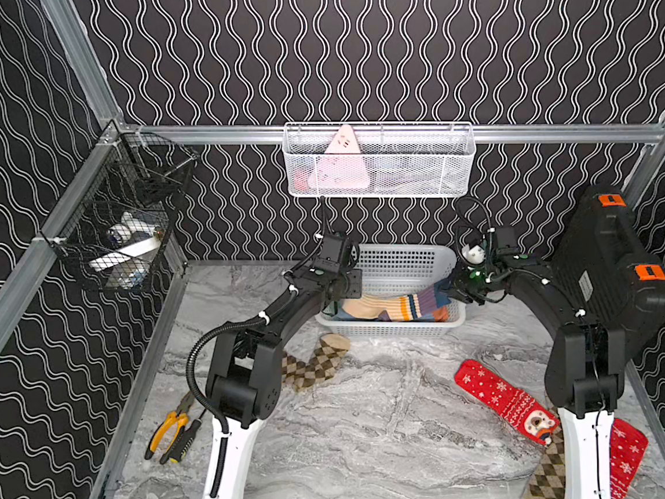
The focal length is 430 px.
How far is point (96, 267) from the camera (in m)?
0.762
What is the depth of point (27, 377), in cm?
70.4
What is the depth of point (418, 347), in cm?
105.6
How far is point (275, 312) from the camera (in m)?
0.664
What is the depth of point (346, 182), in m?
0.903
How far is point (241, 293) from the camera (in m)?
1.168
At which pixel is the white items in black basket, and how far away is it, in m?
(128, 261), 0.744 m
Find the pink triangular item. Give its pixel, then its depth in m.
(343, 166), 0.878 m
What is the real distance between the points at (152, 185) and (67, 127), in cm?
18.6
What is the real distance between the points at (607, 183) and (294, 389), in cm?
90.4
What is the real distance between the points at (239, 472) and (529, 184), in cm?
92.5
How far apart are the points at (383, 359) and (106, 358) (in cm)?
60.9
